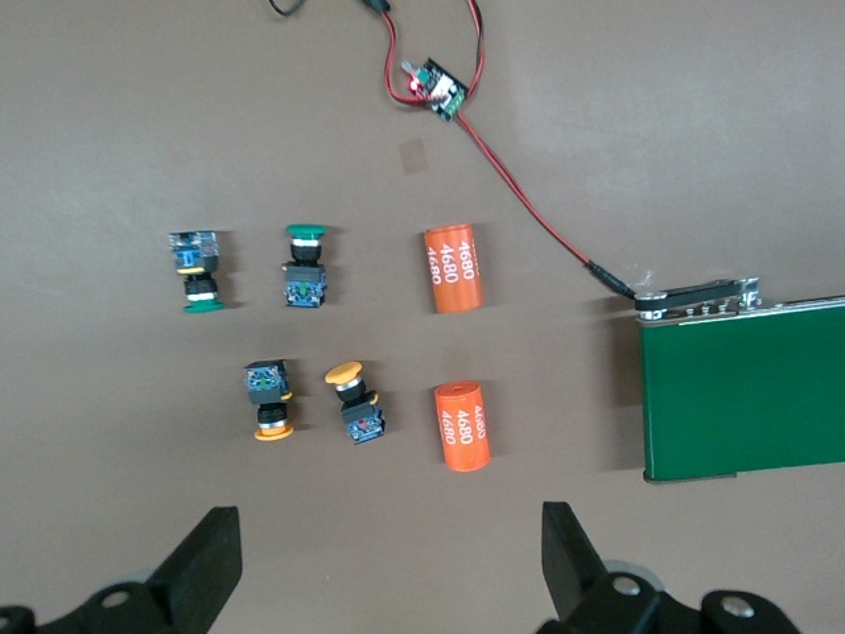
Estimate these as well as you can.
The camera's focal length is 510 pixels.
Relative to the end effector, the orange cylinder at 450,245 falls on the right.
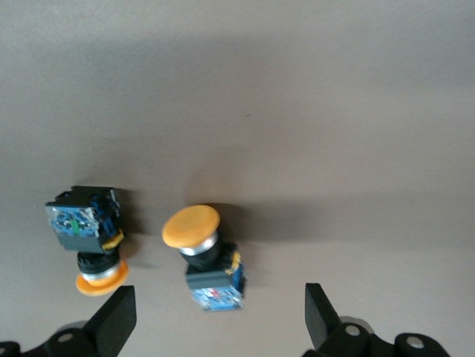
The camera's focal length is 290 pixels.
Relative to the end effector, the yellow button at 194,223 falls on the left.
